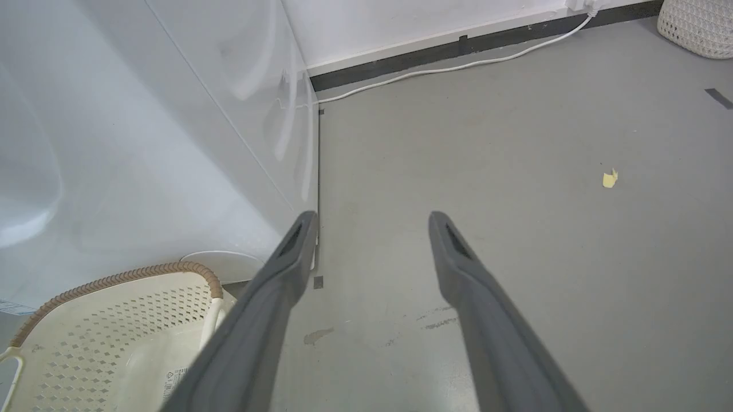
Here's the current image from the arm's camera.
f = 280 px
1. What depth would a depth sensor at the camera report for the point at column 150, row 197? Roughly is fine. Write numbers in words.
twenty-six centimetres
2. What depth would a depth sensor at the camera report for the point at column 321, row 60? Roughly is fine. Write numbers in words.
sixty-nine centimetres
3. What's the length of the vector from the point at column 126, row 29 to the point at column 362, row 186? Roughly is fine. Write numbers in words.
forty-one centimetres
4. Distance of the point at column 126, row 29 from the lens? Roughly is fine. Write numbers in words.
sixteen centimetres
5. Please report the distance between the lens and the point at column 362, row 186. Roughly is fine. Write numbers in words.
fifty-five centimetres
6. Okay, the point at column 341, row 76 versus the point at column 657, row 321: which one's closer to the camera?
the point at column 657, row 321
